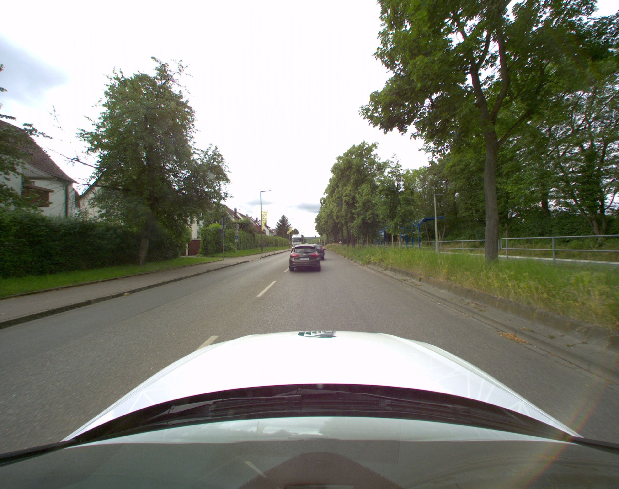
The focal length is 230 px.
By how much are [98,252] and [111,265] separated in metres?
1.42

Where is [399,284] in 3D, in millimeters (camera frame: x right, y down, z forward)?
(3200, 1524, 8645)

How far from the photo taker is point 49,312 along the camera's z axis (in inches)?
227

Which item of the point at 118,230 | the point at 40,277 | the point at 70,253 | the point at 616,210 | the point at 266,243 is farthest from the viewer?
the point at 266,243

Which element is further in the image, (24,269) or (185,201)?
(185,201)

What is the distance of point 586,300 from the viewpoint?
10.4 ft

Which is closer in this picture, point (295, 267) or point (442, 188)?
point (295, 267)

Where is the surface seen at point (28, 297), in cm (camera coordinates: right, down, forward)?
(-874, 163, 709)

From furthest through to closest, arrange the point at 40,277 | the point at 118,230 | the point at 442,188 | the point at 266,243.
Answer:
the point at 266,243 → the point at 442,188 → the point at 118,230 → the point at 40,277

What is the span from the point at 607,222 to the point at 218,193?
28.2m

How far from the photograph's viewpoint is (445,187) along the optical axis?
3248cm

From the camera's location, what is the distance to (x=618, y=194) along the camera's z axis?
16.7 meters

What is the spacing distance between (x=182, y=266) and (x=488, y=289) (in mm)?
16898

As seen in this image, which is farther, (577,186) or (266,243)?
(266,243)

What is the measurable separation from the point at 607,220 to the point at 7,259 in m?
35.5

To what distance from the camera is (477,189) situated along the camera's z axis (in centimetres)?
2565

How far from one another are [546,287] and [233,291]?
7863 millimetres

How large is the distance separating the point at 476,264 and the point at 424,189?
109 ft

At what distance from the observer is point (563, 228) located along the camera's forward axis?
19036 millimetres

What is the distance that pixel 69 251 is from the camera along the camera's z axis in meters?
12.3

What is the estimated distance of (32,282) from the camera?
27.2 feet

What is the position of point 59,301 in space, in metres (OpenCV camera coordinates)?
(-7.26, 1.65, 6.61)

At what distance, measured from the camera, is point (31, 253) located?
33.8ft
